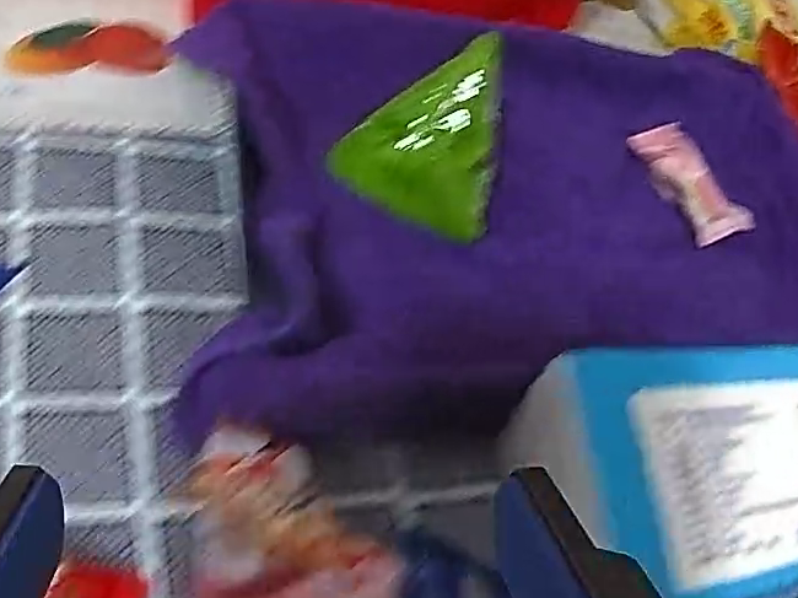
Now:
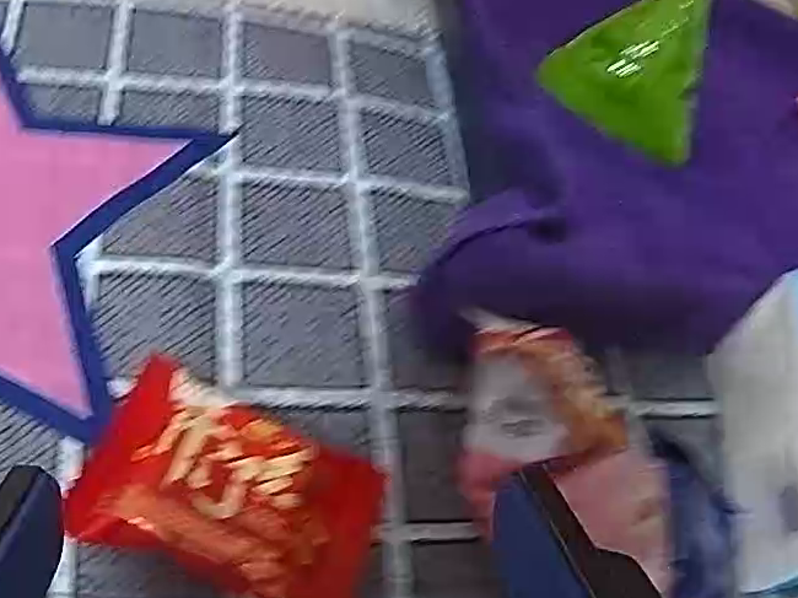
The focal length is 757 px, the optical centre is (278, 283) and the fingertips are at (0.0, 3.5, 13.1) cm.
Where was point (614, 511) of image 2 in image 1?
out of view
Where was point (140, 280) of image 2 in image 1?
out of view
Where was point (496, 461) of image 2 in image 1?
[223, 577]
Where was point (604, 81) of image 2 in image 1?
[394, 162]
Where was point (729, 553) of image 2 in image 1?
out of view
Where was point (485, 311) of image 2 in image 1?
[226, 429]
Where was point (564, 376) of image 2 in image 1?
[252, 510]
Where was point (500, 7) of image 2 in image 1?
[282, 102]
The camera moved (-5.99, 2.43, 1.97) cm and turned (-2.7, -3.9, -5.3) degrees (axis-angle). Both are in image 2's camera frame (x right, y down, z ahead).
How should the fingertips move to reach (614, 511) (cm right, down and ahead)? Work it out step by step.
Match in image 1: out of view, so can't triangulate
Estimated depth ≈ 15.1 cm
Right of the camera ≈ 7.5 cm
Down from the camera ≈ 5.1 cm
Offset = (right, down, depth) - fingertips = (7.5, 5.1, 15.1) - (0.0, 3.5, 13.1) = (7.5, 1.6, 2.0) cm
Between the fingers? no
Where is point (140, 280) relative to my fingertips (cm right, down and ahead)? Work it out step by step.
Match in image 1: out of view, so can't triangulate
Estimated depth ≈ 22.0 cm
Right of the camera = (x - centre x) · depth / focal length = (140 - 278) · 22.0 / 757 = -4.0 cm
Down from the camera = (y - centre y) · depth / focal length = (280 - 283) · 22.0 / 757 = -0.1 cm
Offset = (right, down, depth) - fingertips = (-4.0, -0.1, 22.0) - (0.0, 3.5, 13.1) = (-4.0, -3.6, 8.9) cm
Between the fingers? no
